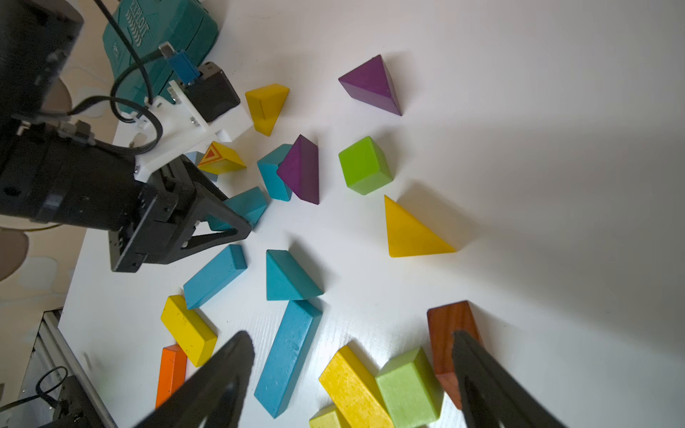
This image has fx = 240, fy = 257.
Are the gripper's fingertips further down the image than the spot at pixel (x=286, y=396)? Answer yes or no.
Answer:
No.
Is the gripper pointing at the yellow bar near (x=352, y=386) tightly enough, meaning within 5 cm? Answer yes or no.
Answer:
No.
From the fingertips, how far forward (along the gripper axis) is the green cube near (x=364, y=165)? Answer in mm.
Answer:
About 116 mm.
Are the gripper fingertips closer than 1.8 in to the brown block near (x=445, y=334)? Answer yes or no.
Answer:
No.
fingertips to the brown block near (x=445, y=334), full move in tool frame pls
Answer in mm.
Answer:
Right 62 mm, then down 50 mm, then forward 44 mm.
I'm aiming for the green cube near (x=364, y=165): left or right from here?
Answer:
Right.
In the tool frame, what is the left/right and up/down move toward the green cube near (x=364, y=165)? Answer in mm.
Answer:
Right 11 mm, then up 34 mm.
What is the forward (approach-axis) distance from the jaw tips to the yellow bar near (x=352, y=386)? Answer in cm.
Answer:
About 4.3 cm.
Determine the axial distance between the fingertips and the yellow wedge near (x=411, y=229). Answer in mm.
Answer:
About 77 mm.
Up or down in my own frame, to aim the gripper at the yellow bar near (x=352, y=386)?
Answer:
Down.
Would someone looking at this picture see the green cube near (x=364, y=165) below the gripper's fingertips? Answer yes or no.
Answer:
No.
